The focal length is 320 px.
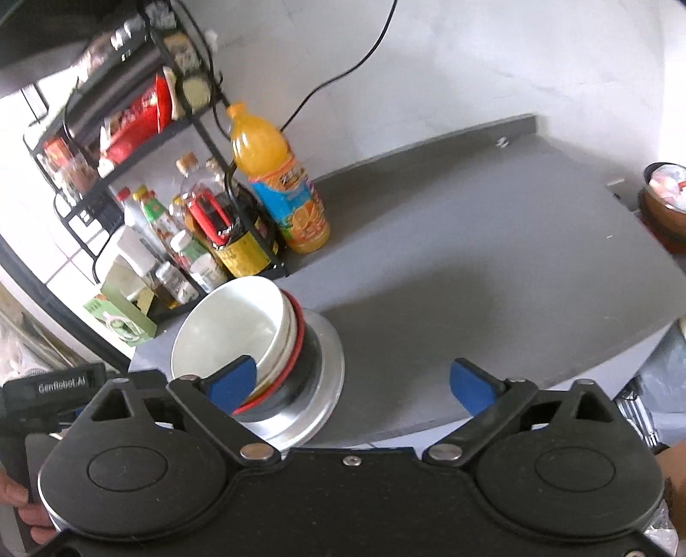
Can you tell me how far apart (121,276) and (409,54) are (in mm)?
762

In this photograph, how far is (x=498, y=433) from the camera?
2.43 inches

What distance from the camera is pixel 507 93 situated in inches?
20.18

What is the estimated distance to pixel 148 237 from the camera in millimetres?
555

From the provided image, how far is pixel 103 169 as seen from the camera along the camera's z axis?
41.9 cm

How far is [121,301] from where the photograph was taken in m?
0.524

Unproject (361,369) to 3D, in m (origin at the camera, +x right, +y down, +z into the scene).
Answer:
(0.010, 0.106, 0.379)

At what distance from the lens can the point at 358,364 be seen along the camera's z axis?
38.5 cm

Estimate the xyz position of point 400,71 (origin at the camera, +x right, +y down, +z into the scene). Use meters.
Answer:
(0.088, -0.392, 0.488)

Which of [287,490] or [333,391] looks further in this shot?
[333,391]

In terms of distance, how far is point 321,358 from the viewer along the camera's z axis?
1.125 ft

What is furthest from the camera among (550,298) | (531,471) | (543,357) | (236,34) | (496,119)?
(496,119)

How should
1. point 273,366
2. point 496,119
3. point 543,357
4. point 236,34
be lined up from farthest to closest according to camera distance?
1. point 496,119
2. point 236,34
3. point 543,357
4. point 273,366

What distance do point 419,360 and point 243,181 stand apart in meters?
0.422

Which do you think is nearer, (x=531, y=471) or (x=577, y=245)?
(x=531, y=471)

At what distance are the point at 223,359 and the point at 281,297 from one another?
0.435 ft

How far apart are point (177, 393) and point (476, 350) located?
0.330 m

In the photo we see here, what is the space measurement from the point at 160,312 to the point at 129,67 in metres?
0.530

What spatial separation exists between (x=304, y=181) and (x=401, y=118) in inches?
9.55

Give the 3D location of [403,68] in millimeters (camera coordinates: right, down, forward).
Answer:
(92, -397, 484)

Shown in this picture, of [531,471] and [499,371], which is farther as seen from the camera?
[499,371]

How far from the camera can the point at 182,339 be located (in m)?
0.335

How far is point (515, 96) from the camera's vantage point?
1.694 ft
